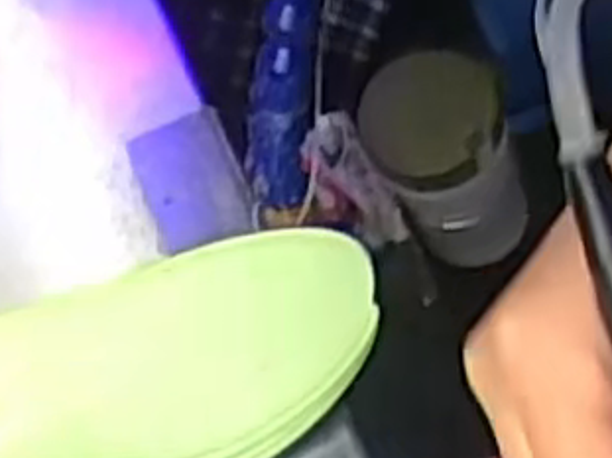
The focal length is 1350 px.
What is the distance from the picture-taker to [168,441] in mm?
610

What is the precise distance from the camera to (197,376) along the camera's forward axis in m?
0.62

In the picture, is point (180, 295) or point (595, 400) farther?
point (180, 295)

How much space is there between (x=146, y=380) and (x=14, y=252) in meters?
0.12

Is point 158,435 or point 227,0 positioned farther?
point 227,0

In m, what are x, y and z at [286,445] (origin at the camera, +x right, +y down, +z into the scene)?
(-0.008, 0.095, 0.609)

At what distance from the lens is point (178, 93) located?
0.70 m

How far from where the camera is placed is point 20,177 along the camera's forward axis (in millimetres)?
716

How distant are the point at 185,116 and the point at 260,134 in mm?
95

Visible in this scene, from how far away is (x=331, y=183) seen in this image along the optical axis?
0.73 meters

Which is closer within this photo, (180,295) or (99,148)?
(180,295)

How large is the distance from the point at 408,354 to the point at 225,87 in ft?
1.58

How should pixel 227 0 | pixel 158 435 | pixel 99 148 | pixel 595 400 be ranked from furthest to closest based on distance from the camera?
pixel 227 0 > pixel 99 148 > pixel 158 435 > pixel 595 400

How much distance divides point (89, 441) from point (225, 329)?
0.241ft

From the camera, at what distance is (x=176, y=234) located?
2.226ft

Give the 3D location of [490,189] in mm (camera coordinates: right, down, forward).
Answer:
(100, -21, 727)

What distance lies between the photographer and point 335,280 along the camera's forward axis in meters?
0.61

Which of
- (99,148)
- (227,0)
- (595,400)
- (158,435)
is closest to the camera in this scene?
(595,400)

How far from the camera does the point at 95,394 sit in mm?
623

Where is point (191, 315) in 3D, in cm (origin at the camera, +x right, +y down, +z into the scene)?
(-5.0, 3.8, 62.7)

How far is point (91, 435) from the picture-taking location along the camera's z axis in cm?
61.3

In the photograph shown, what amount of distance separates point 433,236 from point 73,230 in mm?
194

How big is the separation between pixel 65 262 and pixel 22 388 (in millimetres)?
85
